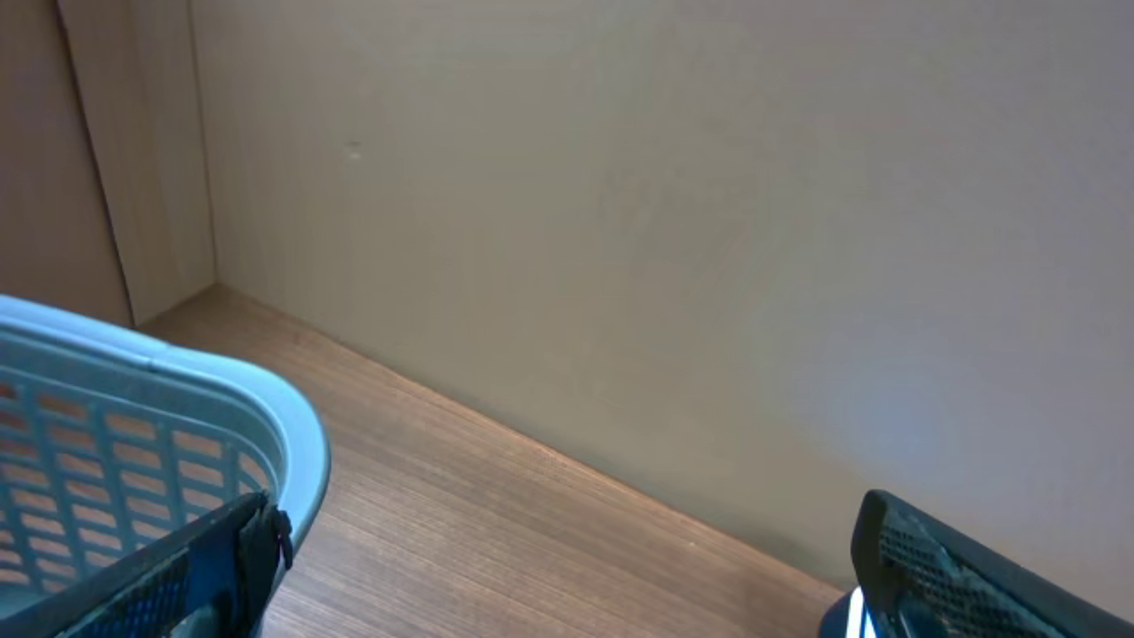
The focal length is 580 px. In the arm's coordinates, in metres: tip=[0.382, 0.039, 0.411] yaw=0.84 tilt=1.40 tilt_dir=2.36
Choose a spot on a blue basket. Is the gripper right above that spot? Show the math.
Blue basket: at (151, 427)
Spot straight below the gripper: below the picture
Offset right in the picture ~ -0.174 m
Offset up in the picture ~ 0.153 m
Picture right, in the arm's axes = (cos(yaw), sin(yaw)) = (cos(0.84), sin(0.84)) = (0.667, 0.745)
Picture up, in the arm's axes = (-sin(yaw), cos(yaw)) = (-0.745, 0.667)
Move = offset right * picture right + offset up * picture up = -0.174 * (0.667, 0.745) + 0.153 * (-0.745, 0.667) = (-0.230, -0.028) m
Target = tip + move = (0.382, 0.039) + (-0.230, -0.028) = (0.152, 0.011) m
Distance to move = sqrt((-0.230)**2 + (-0.028)**2) = 0.232 m
Lined up (within 0.02 m)? 0.232 >= 0.02, so no
